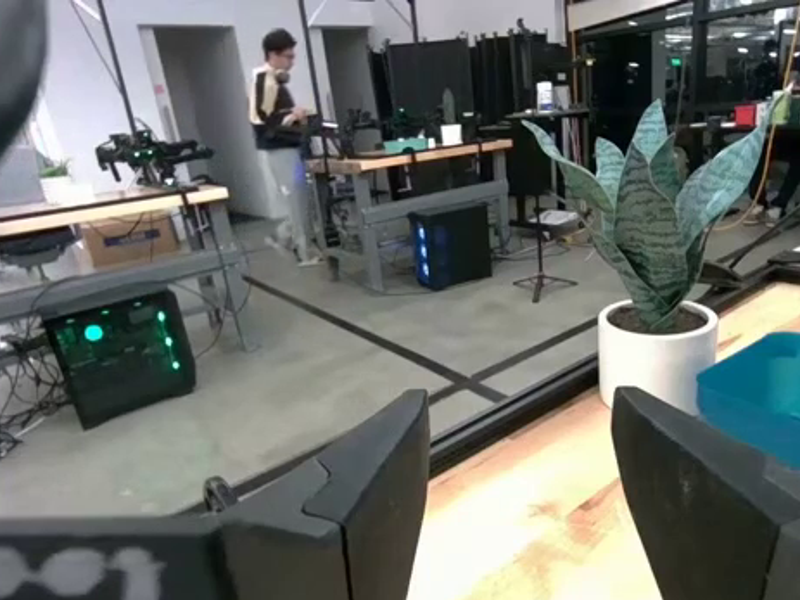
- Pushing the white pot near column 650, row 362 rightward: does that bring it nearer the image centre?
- no
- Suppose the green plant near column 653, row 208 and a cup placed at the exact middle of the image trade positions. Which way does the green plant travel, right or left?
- left
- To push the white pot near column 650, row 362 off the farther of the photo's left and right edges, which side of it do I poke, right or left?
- right
